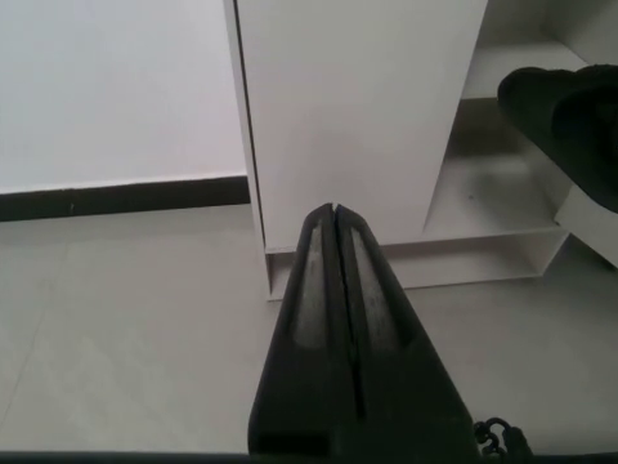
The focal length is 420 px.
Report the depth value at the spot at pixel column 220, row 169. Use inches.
28.2
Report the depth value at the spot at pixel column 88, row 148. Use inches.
25.9
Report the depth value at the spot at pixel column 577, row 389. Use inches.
23.2
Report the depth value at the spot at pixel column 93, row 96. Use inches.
23.7
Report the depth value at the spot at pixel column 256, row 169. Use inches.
18.1
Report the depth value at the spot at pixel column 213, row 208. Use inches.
29.7
